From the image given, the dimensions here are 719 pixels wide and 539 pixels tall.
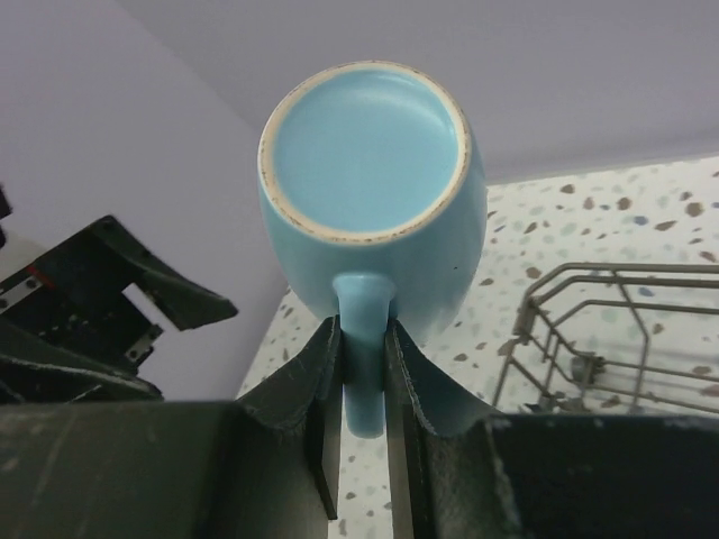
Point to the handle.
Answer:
(366, 337)

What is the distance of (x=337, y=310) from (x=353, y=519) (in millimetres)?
489

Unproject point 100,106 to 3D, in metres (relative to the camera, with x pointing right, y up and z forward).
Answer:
(-0.409, 0.260, 0.667)

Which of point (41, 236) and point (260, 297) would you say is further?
point (260, 297)

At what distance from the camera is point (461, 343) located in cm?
56.3

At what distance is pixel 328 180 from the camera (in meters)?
0.116

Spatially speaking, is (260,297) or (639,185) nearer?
(639,185)

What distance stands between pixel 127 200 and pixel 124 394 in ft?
1.812

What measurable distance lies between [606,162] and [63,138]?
0.755 metres

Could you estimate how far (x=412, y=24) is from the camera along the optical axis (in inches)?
19.84

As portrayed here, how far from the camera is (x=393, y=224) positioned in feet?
0.362

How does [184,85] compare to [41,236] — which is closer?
[41,236]

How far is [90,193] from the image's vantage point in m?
0.664

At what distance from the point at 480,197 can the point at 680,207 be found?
46.5 centimetres

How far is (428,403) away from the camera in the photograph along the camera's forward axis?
78 millimetres

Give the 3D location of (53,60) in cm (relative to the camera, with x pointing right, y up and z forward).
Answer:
(-44.9, 30.9, 62.3)

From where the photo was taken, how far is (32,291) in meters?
0.281

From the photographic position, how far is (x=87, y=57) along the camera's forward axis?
2.140 feet
